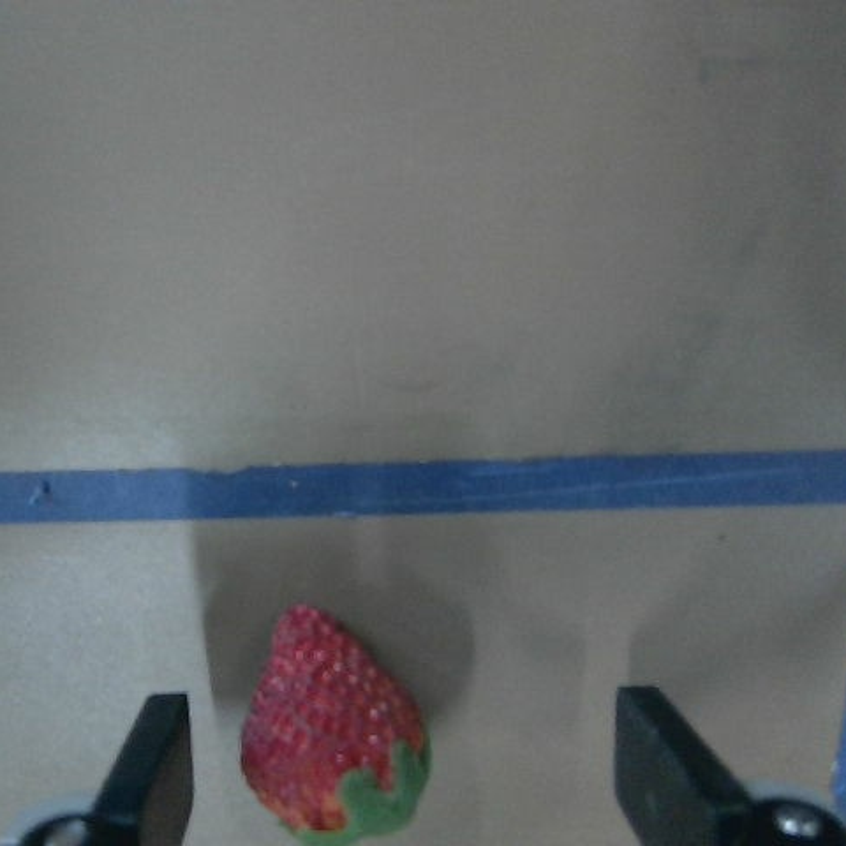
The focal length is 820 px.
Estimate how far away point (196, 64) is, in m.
0.133
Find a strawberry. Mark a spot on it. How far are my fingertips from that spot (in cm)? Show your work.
Where the fingertips would meet: at (399, 720), depth ≈ 16.0 cm
Strawberry: at (332, 735), depth ≈ 13.1 cm
Forward = object depth − fingertip depth = 13.1 − 16.0 = -2.9 cm
Right of the fingertips ≈ -1.3 cm
Down from the fingertips ≈ -0.8 cm
Distance = √(forward² + right² + down²) = √((-2.9)² + (-1.3)² + (-0.8)²) = 3.3 cm
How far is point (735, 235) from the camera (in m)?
0.135
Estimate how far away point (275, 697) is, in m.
0.137
